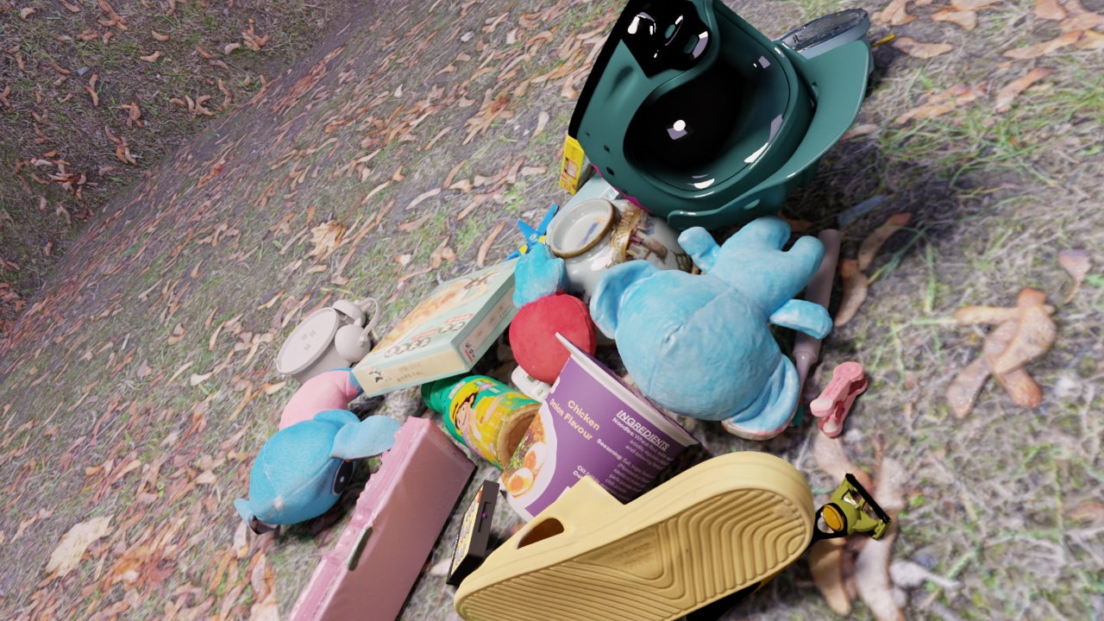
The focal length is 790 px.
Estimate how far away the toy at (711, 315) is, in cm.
61.2
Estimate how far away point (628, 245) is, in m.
0.72
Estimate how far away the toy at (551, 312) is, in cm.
72.4
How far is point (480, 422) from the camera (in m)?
0.71
